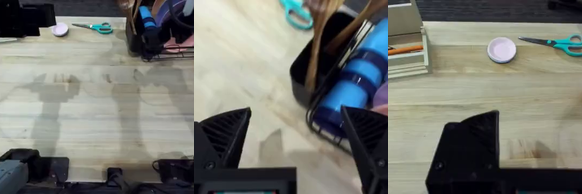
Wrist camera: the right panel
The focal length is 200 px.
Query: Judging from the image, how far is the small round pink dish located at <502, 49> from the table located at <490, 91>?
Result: 13.5 cm
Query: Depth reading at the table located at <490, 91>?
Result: 52.1 cm
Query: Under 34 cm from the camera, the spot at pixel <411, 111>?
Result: No
